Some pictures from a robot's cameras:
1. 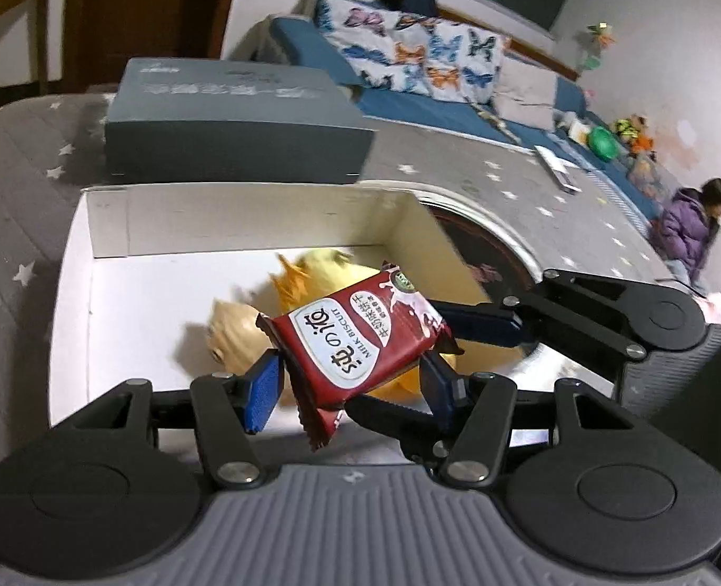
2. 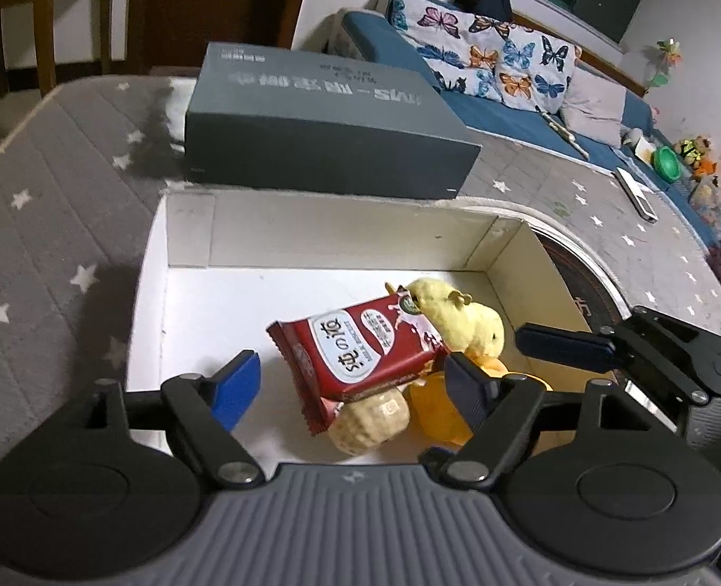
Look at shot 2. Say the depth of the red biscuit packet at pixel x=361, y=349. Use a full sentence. The camera sees the red biscuit packet at pixel x=361, y=349 at a depth of 7.0 inches.
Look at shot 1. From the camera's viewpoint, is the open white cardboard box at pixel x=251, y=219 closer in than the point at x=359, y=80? Yes
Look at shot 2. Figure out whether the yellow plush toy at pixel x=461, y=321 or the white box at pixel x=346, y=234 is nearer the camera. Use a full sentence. Of the white box at pixel x=346, y=234 and the yellow plush toy at pixel x=461, y=321, the camera is closer to the yellow plush toy.
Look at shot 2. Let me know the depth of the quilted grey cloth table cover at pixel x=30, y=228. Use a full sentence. From the lens, the quilted grey cloth table cover at pixel x=30, y=228 is about 8.9 inches away.
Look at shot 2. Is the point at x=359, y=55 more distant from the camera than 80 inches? No
